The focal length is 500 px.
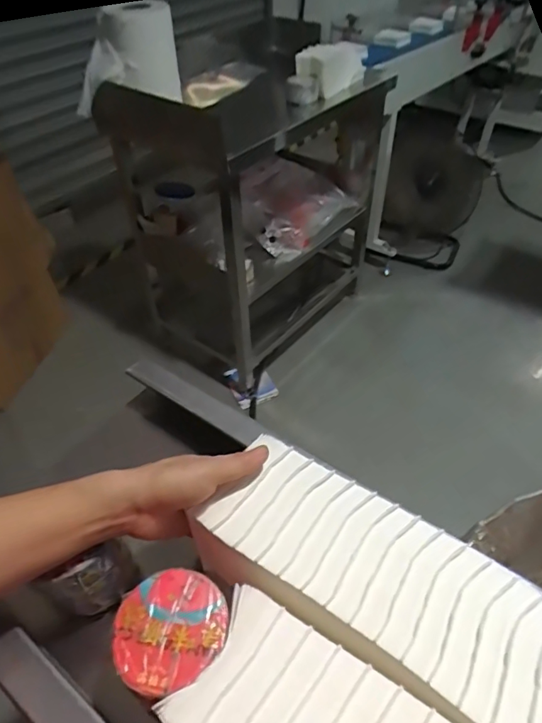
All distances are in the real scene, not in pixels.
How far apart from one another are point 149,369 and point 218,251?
110.7cm

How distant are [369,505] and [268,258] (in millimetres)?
1366

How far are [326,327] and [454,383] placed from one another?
22.22 inches

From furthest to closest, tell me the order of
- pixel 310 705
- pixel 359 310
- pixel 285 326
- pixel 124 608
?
pixel 359 310, pixel 285 326, pixel 124 608, pixel 310 705

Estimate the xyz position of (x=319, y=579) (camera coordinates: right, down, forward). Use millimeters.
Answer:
(35, 160, 363)

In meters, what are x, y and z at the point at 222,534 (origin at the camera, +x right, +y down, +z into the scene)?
(-0.038, 0.136, 0.389)

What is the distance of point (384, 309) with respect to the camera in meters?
2.084

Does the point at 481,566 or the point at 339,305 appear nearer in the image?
the point at 481,566

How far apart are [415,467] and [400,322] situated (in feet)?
2.015

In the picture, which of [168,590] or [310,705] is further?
[168,590]

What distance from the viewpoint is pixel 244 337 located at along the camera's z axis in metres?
1.756

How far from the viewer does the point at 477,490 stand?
1.691m

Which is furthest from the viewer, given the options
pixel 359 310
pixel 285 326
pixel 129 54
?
pixel 359 310

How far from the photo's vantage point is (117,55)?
123.0 centimetres

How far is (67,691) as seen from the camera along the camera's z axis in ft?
1.198

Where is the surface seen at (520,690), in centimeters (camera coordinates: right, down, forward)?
(15.7, 20.7, 31.2)

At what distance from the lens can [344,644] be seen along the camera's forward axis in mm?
333

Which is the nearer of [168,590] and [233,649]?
[233,649]

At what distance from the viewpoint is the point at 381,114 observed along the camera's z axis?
171.0cm

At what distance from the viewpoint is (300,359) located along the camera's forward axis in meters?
1.963

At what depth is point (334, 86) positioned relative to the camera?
1461 millimetres

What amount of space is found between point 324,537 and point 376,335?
169.8 centimetres

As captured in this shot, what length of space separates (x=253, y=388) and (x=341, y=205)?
0.735 meters
